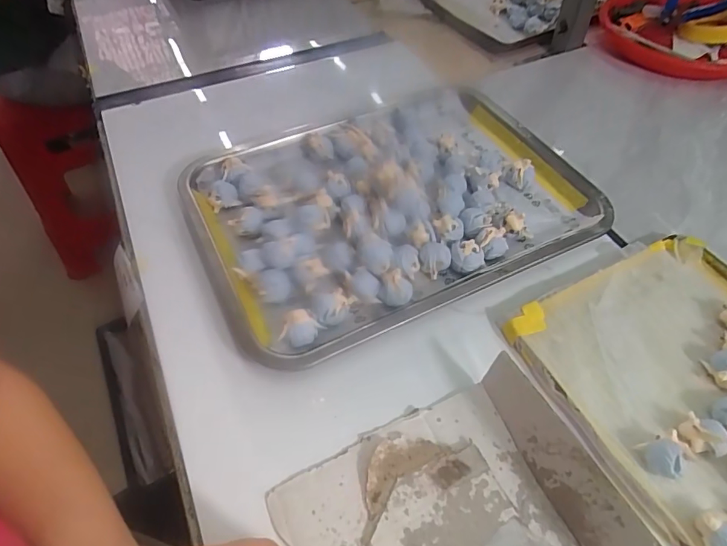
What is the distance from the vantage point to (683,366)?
36.0cm

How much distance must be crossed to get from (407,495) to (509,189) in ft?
1.012

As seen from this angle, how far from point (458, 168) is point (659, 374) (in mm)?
244

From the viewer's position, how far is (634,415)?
0.338 metres

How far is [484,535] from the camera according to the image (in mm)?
287

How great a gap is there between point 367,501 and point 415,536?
0.034 m

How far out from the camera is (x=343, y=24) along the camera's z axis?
1.010 meters

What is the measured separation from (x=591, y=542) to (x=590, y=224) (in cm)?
26.6

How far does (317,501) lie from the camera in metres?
0.301

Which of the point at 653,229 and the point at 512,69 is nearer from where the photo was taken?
the point at 653,229

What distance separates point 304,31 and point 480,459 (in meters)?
1.005

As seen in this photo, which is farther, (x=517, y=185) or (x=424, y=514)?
(x=517, y=185)

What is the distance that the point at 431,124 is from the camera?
1.804 ft

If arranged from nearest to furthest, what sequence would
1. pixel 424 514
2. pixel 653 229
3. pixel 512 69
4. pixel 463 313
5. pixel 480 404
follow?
pixel 424 514
pixel 480 404
pixel 463 313
pixel 653 229
pixel 512 69

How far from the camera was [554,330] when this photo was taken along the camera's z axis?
0.374 m

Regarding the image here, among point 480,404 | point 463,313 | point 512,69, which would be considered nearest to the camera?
point 480,404

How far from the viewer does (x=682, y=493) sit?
0.302 m

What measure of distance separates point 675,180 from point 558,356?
27.1cm

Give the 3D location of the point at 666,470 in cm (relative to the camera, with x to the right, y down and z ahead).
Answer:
(19.0, 12.4, 29.9)

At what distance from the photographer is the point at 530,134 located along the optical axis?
53.5cm

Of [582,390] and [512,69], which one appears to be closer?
[582,390]

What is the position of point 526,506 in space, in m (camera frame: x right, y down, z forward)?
(0.101, 0.145, 0.297)

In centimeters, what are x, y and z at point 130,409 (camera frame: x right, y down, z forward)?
(-53.4, 31.3, 109.4)
